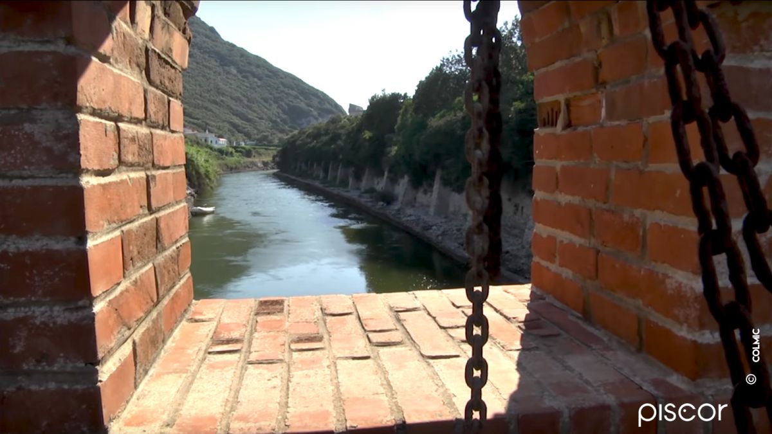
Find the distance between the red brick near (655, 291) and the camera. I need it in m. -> 1.33
